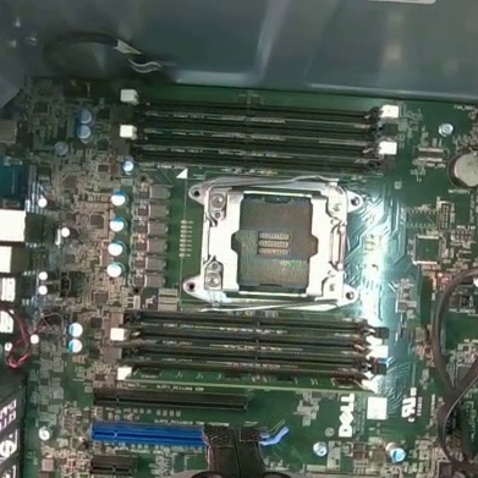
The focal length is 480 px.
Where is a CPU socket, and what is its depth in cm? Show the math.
Location: (273, 247)
Edge pixels: (204, 240), (345, 241)
Size in pixels = sqrt((345 - 204)^2 + (241 - 240)^2) = 141 px
True size: about 8.3 cm
Distance = focal length * true size / size in pixels = 480 * 8.3 / 141 = 28.3 cm
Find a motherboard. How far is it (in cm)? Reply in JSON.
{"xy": [231, 257], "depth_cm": 28.1}
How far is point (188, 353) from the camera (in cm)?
28.7
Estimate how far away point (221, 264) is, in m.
0.281
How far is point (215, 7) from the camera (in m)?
0.201
